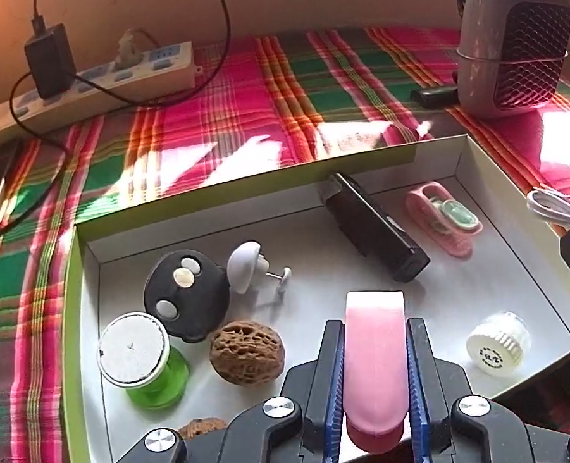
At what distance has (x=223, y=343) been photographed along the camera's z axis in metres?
0.15

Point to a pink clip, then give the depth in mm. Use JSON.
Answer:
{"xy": [443, 220], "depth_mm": 196}

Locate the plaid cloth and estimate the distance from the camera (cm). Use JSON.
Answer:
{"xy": [259, 106], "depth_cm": 32.2}

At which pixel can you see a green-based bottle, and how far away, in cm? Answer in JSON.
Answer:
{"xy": [145, 365], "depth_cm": 14.1}

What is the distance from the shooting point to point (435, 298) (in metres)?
0.19

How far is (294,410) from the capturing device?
0.256 ft

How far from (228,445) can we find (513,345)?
0.13 metres

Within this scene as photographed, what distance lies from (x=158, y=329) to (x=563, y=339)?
195 mm

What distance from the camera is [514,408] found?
14.2cm

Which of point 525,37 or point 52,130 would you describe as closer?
point 525,37

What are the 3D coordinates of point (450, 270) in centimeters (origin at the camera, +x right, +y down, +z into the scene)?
(8.8, 2.1, 19.6)

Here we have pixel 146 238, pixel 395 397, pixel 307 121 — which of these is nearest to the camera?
pixel 395 397

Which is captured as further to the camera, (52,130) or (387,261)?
(52,130)

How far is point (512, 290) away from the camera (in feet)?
0.60

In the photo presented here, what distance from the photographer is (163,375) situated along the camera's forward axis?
16.1cm

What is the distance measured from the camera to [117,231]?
0.20 meters

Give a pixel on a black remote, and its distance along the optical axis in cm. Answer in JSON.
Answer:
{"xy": [376, 236], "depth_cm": 18.4}

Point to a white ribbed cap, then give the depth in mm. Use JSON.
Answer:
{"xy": [498, 343], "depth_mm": 139}

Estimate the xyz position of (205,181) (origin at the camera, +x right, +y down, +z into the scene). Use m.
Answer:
(-0.054, -0.033, 0.260)

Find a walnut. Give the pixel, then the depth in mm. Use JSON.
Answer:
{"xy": [247, 350], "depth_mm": 148}

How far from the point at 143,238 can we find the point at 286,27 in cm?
35.7

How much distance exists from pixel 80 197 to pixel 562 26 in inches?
15.98

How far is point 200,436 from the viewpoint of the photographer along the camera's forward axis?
78 millimetres
